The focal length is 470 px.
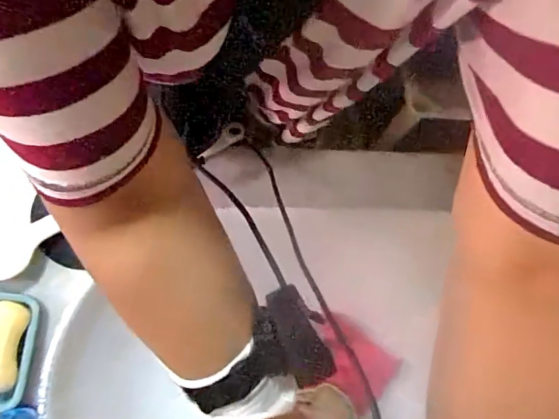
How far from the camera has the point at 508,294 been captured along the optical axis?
0.787 feet

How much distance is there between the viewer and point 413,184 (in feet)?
1.98

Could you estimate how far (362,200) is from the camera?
24.66 inches

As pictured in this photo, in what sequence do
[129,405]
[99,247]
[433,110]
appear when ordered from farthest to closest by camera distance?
[433,110] → [129,405] → [99,247]

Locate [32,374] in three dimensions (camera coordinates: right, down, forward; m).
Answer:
(-0.260, 0.174, 0.479)

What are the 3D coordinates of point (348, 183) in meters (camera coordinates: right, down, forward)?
(0.091, -0.034, 0.629)

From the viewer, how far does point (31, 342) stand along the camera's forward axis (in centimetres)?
48.7

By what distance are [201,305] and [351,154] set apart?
354mm

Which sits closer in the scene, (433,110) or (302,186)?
(433,110)

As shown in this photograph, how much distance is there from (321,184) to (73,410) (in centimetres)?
39.4

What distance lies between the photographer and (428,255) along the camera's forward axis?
1.935 ft

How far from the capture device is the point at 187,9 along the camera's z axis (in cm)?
25.9

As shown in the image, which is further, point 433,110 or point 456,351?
point 433,110

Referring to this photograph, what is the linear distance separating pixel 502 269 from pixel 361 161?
389mm

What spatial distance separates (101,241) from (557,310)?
0.827 feet

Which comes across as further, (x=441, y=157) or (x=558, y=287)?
(x=441, y=157)

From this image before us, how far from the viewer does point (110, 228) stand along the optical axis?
0.956 feet

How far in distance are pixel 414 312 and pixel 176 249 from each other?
14.56 inches

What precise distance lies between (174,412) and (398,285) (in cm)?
31.4

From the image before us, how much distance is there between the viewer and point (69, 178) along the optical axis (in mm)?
244

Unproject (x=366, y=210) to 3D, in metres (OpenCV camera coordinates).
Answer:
(0.114, 0.001, 0.625)

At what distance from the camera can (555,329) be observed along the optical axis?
223 millimetres

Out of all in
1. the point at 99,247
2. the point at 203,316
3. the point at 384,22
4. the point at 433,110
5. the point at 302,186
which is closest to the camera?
the point at 384,22
